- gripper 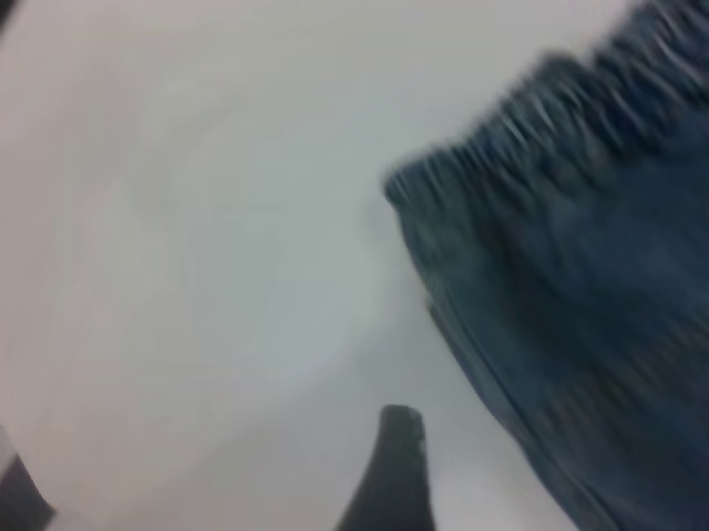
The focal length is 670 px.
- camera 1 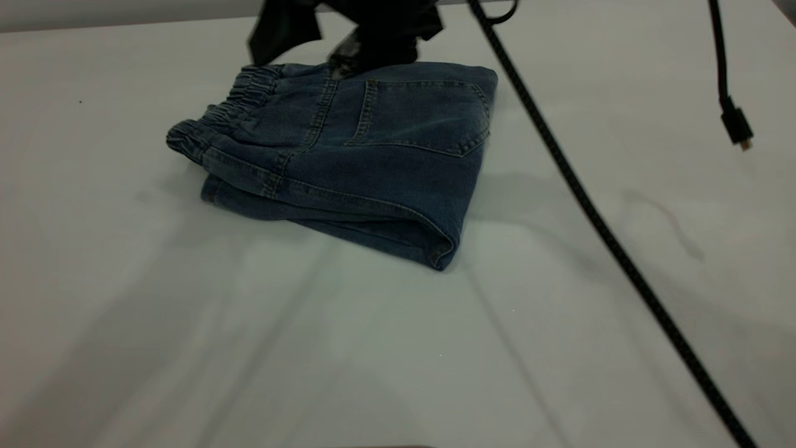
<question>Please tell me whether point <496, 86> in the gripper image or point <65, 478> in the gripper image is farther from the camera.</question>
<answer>Point <65, 478> in the gripper image.</answer>
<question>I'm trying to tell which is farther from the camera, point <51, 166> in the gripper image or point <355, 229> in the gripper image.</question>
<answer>Point <51, 166> in the gripper image.</answer>
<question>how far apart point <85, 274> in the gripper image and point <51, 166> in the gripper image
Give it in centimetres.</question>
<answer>11.8 cm.</answer>
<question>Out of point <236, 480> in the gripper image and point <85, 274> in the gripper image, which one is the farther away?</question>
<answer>Point <85, 274> in the gripper image.</answer>
